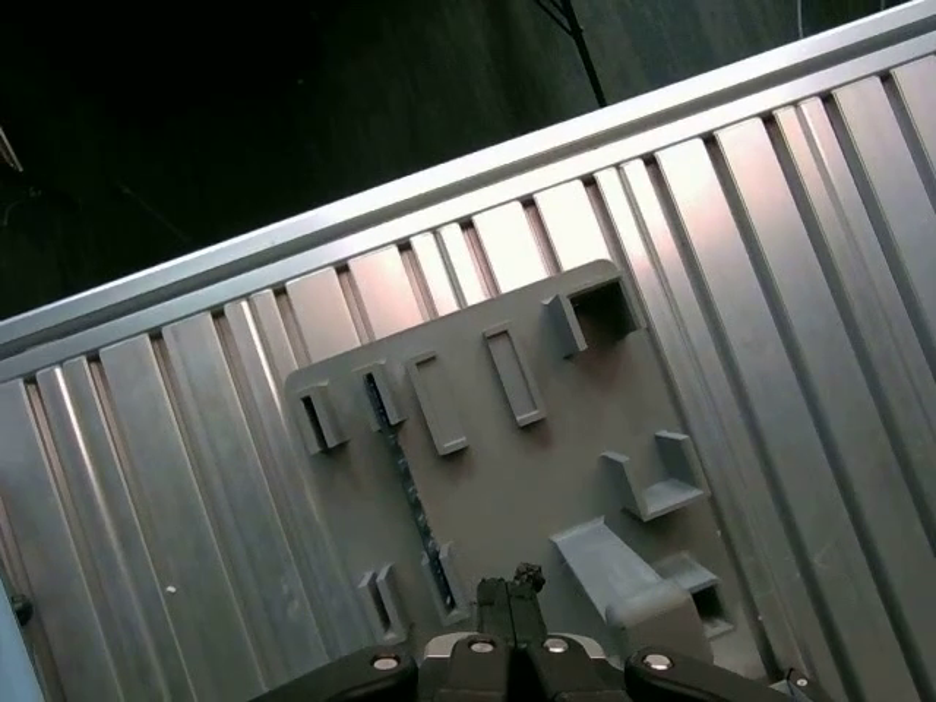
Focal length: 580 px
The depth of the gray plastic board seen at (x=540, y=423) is 33.8 centimeters.
